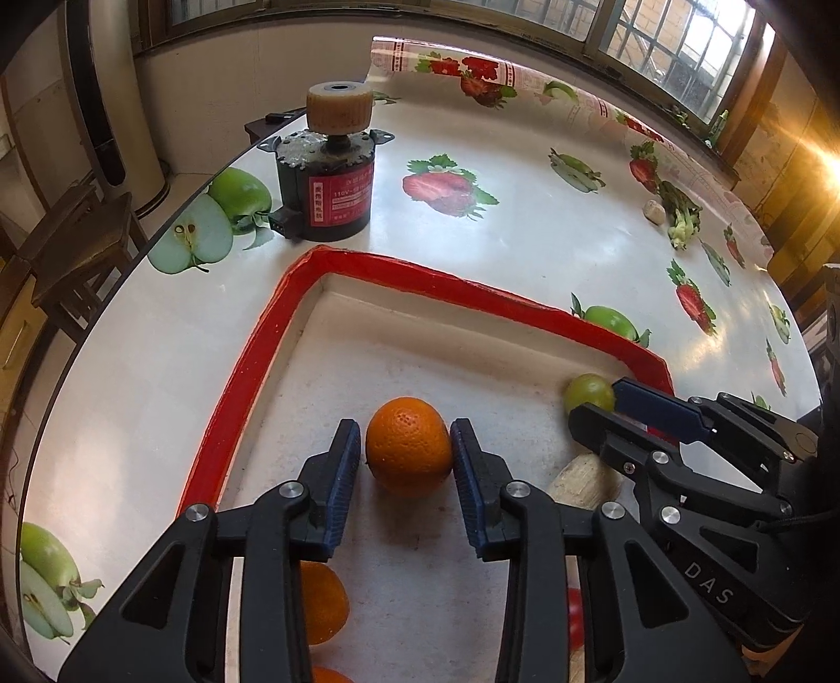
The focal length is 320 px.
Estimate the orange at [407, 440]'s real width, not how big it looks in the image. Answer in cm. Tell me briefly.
Something like 2.9 centimetres.
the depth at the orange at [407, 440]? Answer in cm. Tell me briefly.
10.3 centimetres from the camera.
